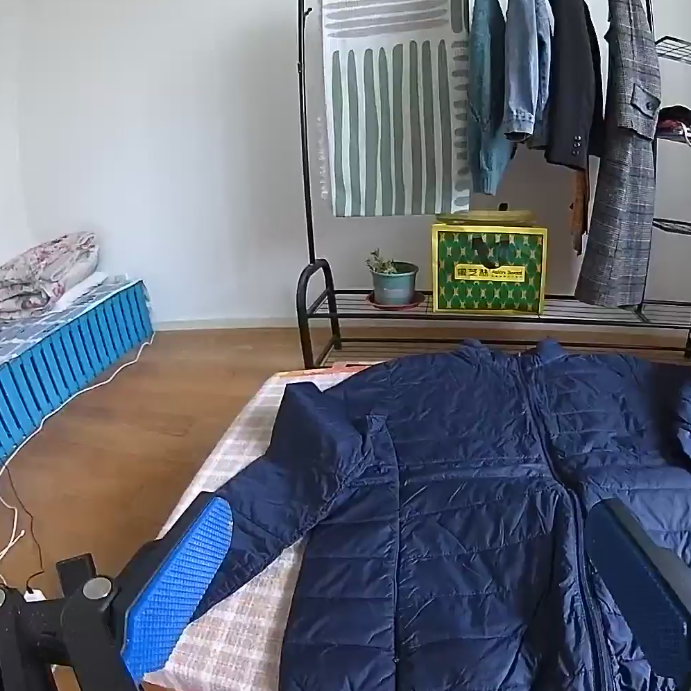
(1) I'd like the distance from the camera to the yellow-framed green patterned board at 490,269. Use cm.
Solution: 128.3 cm.
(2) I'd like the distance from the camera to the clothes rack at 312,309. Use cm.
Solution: 148.3 cm.
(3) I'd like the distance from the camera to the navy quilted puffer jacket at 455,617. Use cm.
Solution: 37.1 cm.
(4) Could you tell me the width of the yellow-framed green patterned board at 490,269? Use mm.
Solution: 359 mm.
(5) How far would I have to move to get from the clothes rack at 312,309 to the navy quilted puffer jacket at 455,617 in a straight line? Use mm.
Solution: 1268 mm.
